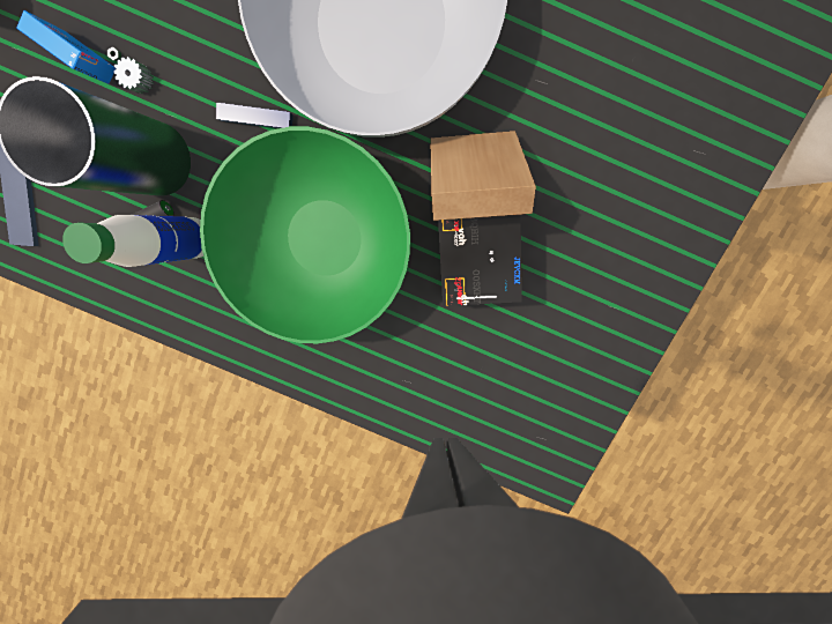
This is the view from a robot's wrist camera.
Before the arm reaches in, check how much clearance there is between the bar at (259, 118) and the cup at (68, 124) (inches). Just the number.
1.8
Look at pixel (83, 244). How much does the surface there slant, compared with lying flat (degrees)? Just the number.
0
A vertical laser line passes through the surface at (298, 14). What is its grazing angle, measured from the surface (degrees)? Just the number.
60
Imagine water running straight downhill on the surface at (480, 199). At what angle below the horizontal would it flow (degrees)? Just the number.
34
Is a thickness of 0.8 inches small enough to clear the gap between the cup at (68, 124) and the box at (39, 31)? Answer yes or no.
Yes.
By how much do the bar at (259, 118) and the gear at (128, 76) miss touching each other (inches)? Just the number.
2.8
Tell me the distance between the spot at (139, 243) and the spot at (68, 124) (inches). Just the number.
5.3
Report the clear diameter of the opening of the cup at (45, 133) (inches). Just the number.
2.9
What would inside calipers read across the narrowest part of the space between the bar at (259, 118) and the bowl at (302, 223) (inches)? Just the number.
1.5
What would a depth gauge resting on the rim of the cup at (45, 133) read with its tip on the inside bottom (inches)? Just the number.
4.5
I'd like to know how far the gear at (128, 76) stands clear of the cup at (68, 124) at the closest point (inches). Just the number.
1.0
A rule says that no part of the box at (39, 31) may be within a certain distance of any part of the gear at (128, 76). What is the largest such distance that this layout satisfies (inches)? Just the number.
0.5
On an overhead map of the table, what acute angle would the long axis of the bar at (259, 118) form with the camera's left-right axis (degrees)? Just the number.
8
